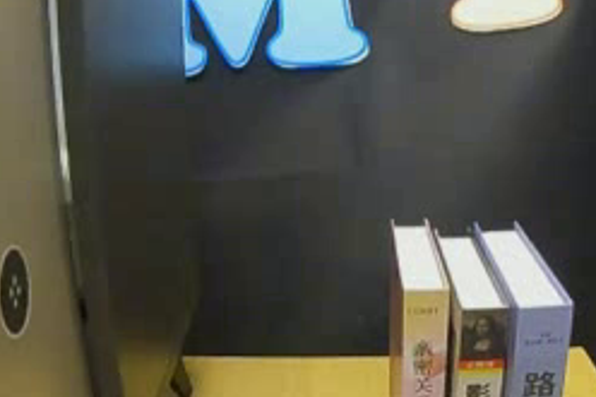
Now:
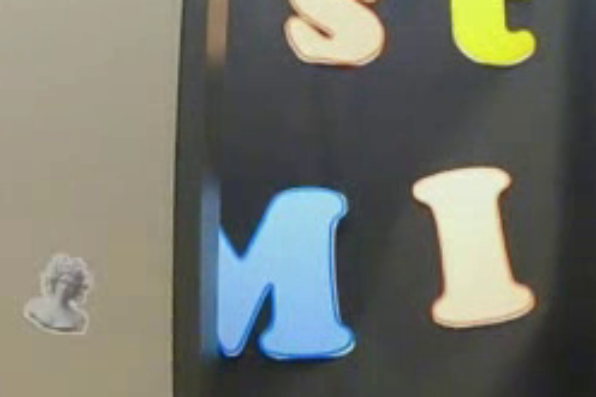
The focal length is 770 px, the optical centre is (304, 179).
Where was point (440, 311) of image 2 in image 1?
[460, 14]
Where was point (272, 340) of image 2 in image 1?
[280, 48]
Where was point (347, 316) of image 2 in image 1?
[359, 20]
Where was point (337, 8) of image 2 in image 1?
out of view
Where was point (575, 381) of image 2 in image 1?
out of view
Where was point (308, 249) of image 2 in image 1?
out of view
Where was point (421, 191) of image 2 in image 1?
out of view
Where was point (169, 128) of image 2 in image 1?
out of view
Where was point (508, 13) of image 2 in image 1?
out of view
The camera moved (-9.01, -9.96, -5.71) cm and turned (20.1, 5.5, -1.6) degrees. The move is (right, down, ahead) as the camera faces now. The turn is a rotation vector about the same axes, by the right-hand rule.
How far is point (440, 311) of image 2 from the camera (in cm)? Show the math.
In image 1: (460, 14)
Lens distortion: too large to triangulate
Depth ≈ 113.1 cm
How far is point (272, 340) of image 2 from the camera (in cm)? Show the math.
In image 1: (280, 48)
Lens distortion: too large to triangulate
Depth ≈ 109.5 cm
